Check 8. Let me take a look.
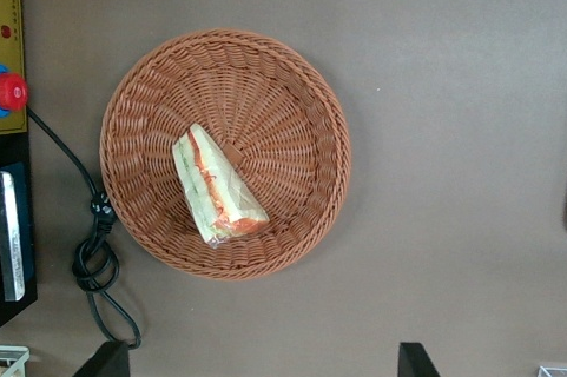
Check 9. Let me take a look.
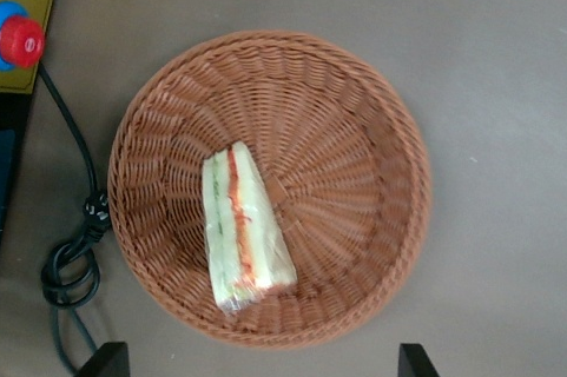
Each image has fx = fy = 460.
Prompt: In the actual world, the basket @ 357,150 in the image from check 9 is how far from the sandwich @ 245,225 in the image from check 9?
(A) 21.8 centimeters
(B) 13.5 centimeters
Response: (B) 13.5 centimeters

